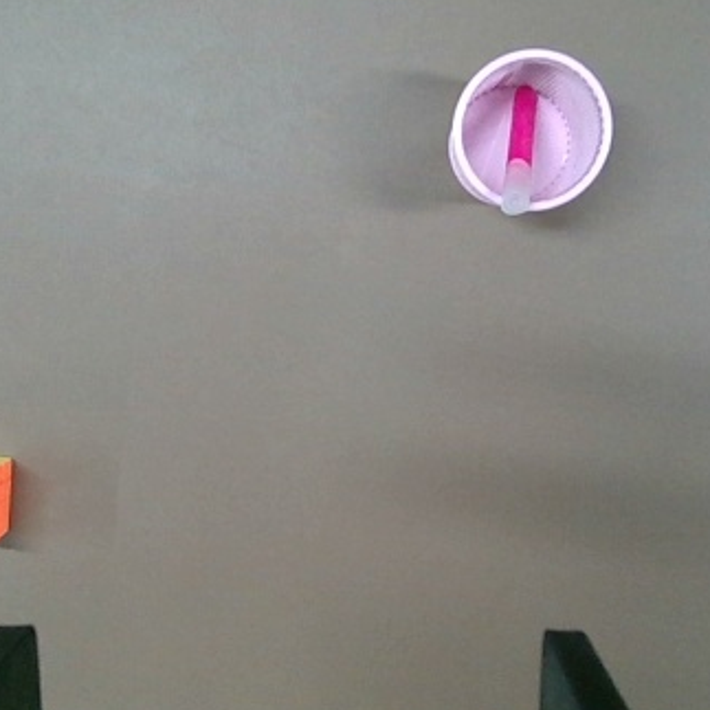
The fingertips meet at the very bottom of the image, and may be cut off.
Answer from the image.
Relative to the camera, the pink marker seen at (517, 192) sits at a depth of 479 millimeters.
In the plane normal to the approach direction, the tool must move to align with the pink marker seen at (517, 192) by 107 millimeters right and 129 millimeters up.
